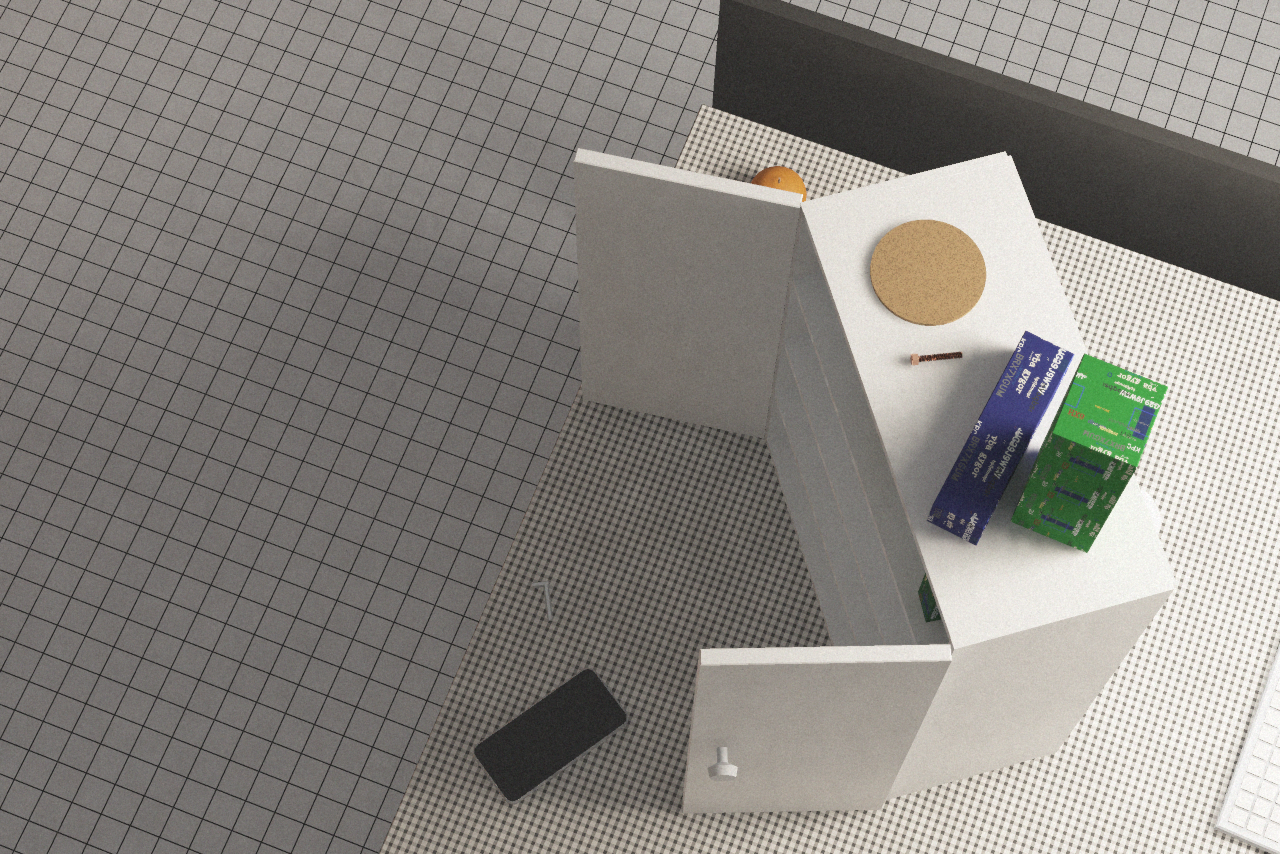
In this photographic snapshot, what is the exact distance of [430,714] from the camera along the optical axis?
305.7 cm

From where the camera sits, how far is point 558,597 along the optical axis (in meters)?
2.466

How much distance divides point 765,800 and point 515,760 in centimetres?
26.4

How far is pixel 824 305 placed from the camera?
2.139 m

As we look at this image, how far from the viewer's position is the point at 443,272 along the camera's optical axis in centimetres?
329.8

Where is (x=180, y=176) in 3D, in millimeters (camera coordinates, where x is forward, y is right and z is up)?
(3352, -666, 363)

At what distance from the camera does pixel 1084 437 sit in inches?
68.24

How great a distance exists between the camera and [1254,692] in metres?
2.434

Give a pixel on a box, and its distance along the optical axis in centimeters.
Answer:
(1000, 438), 190.3 centimeters

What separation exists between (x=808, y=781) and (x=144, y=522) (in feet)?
4.092

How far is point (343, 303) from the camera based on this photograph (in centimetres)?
327.9

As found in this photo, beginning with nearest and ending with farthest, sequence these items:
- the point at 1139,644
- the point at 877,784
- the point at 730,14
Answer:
the point at 877,784
the point at 1139,644
the point at 730,14

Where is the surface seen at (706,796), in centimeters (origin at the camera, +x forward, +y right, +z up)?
(230.7, 6.6, -36.8)

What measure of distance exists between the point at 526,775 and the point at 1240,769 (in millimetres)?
737

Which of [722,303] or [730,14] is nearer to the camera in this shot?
[722,303]

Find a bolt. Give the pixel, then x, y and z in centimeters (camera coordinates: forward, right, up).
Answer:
[934, 357], at (196.5, 25.0, 5.9)

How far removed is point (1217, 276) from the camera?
9.059 feet

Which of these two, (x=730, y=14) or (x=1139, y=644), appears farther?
(x=730, y=14)

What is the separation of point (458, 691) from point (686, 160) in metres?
0.676
